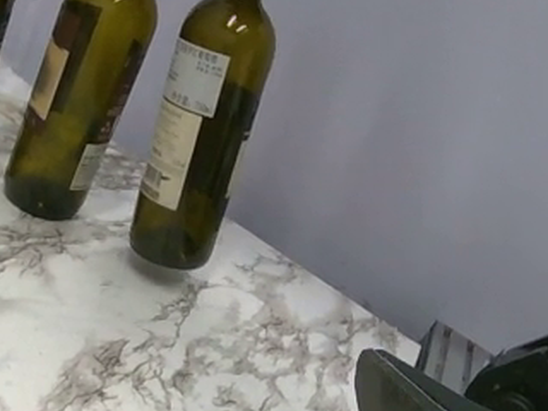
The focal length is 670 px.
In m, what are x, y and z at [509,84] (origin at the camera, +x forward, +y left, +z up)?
(0.699, -0.225, 0.115)

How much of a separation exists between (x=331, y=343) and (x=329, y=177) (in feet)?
0.700

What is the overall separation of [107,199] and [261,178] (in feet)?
0.683

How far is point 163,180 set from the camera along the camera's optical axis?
0.528 metres

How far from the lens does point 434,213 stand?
752 millimetres

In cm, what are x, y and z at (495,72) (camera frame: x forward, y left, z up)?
(70.0, -21.2, 12.7)

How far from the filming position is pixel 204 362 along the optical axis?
1.679ft

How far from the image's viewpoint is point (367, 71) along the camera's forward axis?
2.416 feet

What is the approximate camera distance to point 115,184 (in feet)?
2.298

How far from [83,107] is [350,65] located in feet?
1.038

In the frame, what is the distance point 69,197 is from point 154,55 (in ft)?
0.975

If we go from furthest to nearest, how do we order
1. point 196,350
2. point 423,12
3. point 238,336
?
point 423,12 → point 238,336 → point 196,350

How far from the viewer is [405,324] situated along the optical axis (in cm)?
79.2

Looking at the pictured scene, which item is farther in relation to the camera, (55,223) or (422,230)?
(422,230)

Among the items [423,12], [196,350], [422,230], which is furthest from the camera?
[422,230]

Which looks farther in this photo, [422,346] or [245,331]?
[422,346]

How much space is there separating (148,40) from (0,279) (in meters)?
0.222

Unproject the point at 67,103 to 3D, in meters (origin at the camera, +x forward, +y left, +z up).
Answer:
(0.531, 0.165, 0.081)

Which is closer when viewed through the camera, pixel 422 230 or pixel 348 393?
pixel 348 393

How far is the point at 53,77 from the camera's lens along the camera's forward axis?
525 mm

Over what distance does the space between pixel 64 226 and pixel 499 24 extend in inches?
17.78

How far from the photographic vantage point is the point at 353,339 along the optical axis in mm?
666

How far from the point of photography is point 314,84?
2.482 feet
